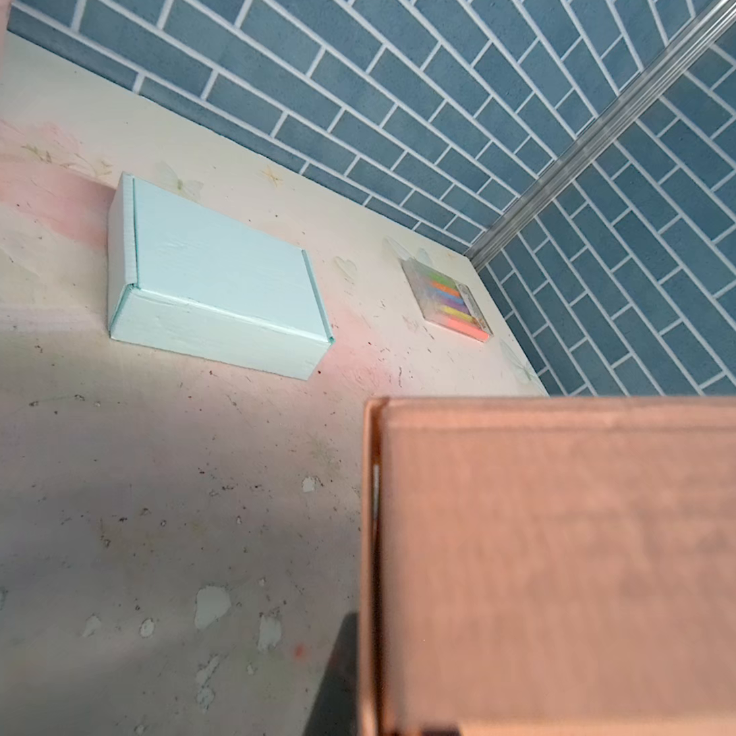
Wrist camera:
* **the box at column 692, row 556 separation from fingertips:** 64 mm
